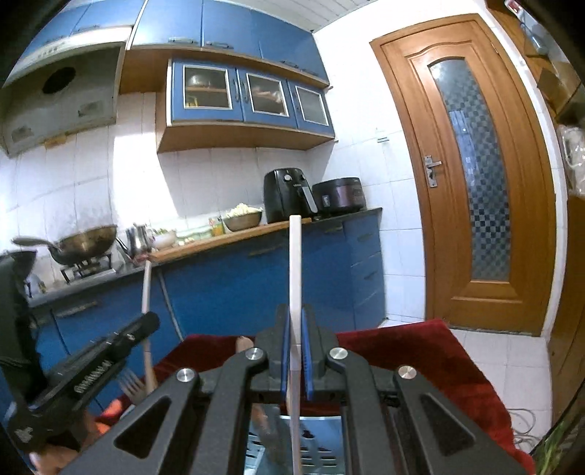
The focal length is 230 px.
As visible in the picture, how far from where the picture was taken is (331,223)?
1.035 meters

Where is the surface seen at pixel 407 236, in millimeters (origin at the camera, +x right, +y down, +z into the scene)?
(700, -104, 1245)

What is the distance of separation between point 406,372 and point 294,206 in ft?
3.594

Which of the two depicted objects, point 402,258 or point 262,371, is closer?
point 262,371

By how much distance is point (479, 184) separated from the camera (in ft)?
2.741

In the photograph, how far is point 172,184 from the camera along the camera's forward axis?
39.77 inches

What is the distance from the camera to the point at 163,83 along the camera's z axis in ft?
2.393

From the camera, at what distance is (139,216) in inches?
35.47

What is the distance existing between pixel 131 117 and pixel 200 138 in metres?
0.459

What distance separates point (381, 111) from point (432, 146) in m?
0.397

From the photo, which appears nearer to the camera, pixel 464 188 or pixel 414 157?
pixel 464 188

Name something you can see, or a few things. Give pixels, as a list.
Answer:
- blue slotted holder (322, 449)
- wooden fork (132, 384)

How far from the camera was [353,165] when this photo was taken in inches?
54.59

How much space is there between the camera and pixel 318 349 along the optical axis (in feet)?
0.275

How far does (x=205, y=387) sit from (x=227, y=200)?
126.5 centimetres

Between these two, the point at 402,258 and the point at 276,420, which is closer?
the point at 276,420

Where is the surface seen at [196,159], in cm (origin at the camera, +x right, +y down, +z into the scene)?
(-53.4, -52.2, 109.0)

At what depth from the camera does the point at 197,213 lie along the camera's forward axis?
1.111m
